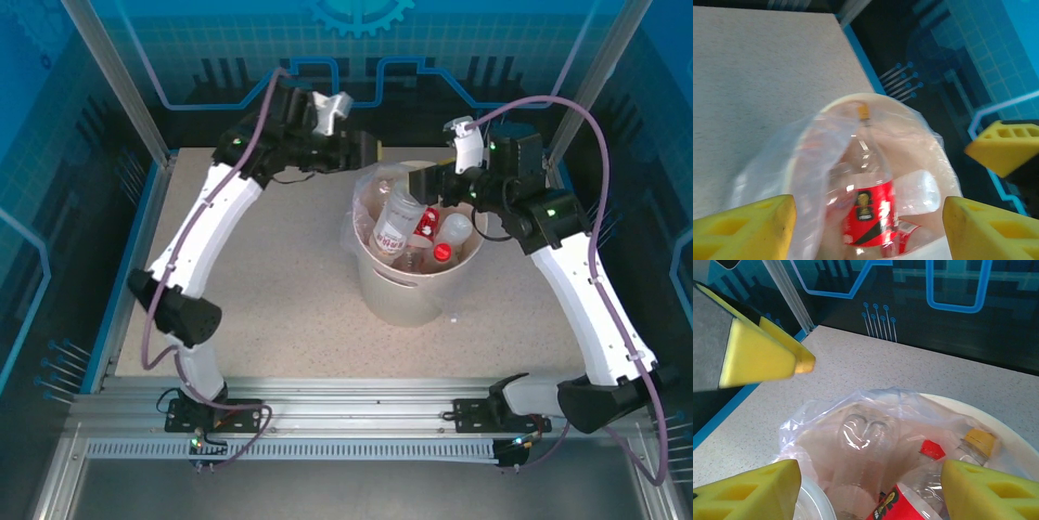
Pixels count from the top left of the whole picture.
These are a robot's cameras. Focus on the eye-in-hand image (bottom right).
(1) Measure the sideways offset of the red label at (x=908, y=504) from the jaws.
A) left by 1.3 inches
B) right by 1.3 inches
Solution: B
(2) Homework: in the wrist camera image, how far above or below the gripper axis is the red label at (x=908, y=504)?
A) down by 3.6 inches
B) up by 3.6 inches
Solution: A
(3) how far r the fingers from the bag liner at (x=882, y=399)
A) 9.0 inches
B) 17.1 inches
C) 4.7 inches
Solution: C
